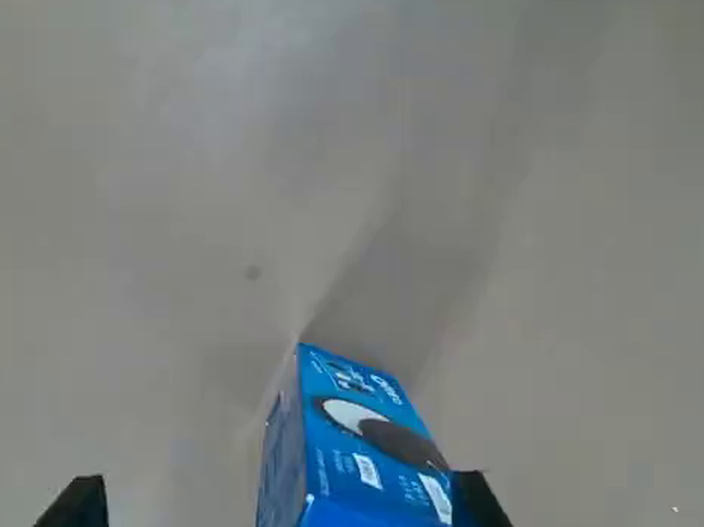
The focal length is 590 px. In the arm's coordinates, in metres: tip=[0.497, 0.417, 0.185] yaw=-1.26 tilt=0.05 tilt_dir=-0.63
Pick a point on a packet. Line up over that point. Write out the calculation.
Packet: pixel (358, 505)
Where the gripper would land: (288, 343)
Offset right in the picture: about 0.020 m
Offset up in the picture: about -0.011 m
Picture right, in the arm's axes = (cos(yaw), sin(yaw)) = (cos(-1.26), sin(-1.26)) = (0.306, -0.952)
Picture up, in the arm's axes = (-sin(yaw), cos(yaw)) = (0.952, 0.306)
Move = offset right * picture right + offset up * picture up = 0.020 * (0.306, -0.952) + (-0.011) * (0.952, 0.306) = (-0.004, -0.022) m
Target = tip + move = (0.497, 0.417) + (-0.004, -0.022) = (0.493, 0.395) m
Distance to move = sqrt((-0.004)^2 + (-0.022)^2) = 0.022 m
Lined up before the move (within 0.02 m)? 0.022 >= 0.02, so no
